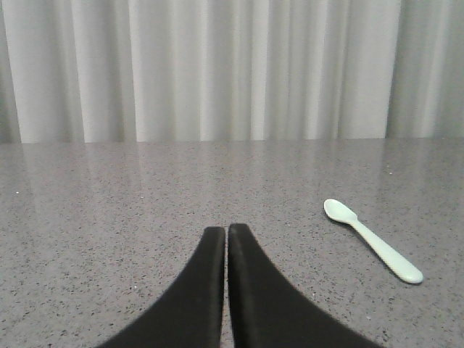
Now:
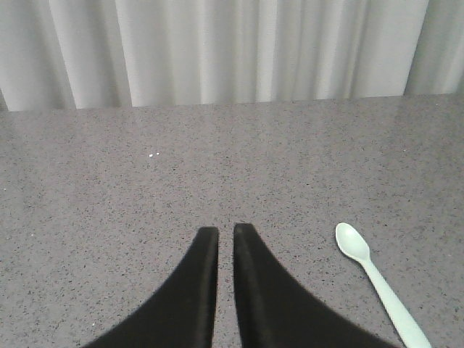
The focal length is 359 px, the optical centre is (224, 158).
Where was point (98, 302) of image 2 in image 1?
[90, 249]
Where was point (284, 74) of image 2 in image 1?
[275, 118]
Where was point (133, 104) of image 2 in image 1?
[137, 140]
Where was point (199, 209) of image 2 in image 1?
[194, 196]
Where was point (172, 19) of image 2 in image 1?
[178, 68]
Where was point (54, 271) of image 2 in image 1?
[49, 230]
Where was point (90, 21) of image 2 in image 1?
[107, 66]
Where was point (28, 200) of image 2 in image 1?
[31, 190]
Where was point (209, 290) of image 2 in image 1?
on the gripper
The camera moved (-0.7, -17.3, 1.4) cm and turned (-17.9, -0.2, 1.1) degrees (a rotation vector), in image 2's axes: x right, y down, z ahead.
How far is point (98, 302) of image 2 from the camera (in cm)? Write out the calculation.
Same point in image 1: (90, 249)
Lens distortion: small
With the camera's turn undone = (90, 249) rotated by (17.9, 0.2, -1.1) degrees = (96, 137)
Parallax in y = 137 - 302 = -165 px
Pixels from centre = 137 - 158 = -21 px
Depth = (focal length · move down - pixels from centre · move ahead) / parallax = (359 · (-17.3) - (-21) · 1.4) / (-165) = (-6210.7 - (-29.4)) / (-165) = -6181.3 / (-165) = 37.5 cm
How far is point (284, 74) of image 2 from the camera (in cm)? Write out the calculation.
Same point in image 1: (275, 118)
Lens distortion: small
With the camera's turn undone = (275, 118) rotated by (17.9, 0.2, -1.1) degrees = (279, -5)
Parallax in y = -5 - 74 = -79 px
Pixels from centre = -5 - 158 = -163 px
Depth = (focal length · move down - pixels from centre · move ahead) / parallax = (359 · (-17.3) - (-163) · 1.4) / (-79) = (-6210.7 - (-228.2)) / (-79) = -5982.5 / (-79) = 75.7 cm
